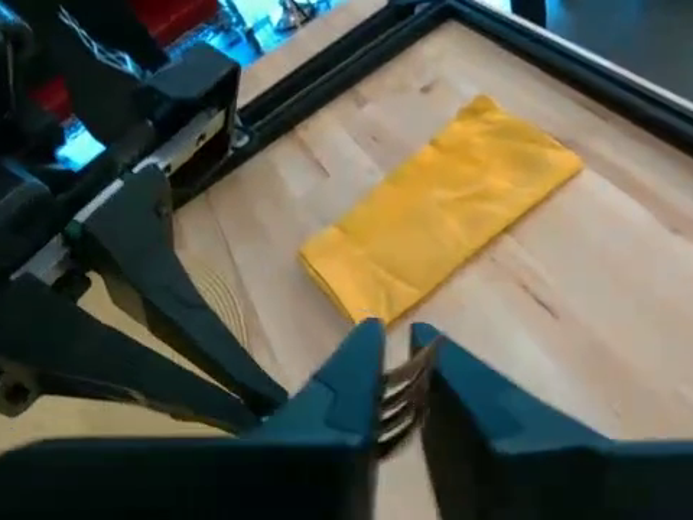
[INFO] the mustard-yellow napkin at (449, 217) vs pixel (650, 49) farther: pixel (650, 49)
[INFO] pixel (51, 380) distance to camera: 124 mm
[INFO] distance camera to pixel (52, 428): 463 mm
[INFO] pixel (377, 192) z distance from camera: 446 mm
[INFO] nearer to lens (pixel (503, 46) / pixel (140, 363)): pixel (140, 363)
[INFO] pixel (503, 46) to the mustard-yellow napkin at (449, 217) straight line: 231 mm
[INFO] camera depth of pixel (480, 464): 60 mm
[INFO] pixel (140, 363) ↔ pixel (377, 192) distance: 344 mm
